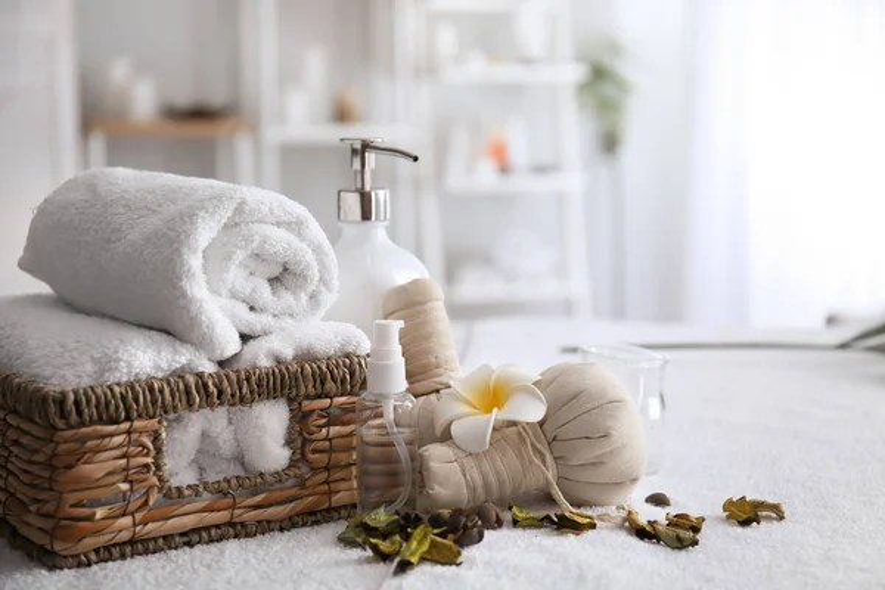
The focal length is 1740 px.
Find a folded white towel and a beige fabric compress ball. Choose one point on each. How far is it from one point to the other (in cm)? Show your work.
Folded white towel: pixel (182, 254), depth ≈ 105.7 cm
Beige fabric compress ball: pixel (555, 449), depth ≈ 114.2 cm
Offset across the image ≈ 26.5 cm
Depth offset = 114.2 − 105.7 = 8.5 cm
Total distance = √(offset across the image² + depth offset²) = √(26.5² + 8.5²) = 27.8 cm
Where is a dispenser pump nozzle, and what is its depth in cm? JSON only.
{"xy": [363, 188], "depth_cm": 121.9}
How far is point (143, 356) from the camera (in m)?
1.05
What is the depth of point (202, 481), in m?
1.08
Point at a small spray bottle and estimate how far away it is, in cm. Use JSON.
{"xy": [385, 427], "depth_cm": 110.7}
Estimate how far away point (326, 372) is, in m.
1.10
